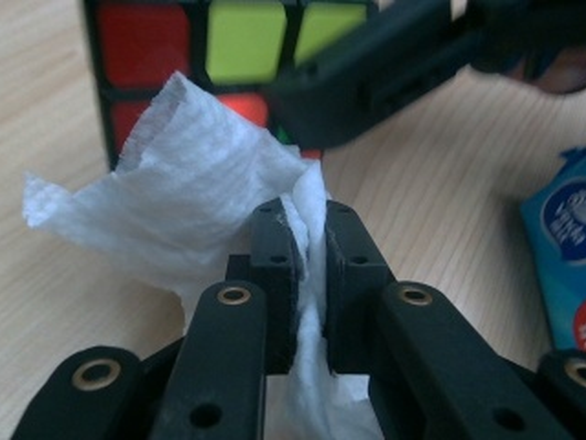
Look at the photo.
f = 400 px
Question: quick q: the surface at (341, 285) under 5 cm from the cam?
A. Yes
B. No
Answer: B

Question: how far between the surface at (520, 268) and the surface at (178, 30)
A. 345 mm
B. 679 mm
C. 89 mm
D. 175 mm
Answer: D

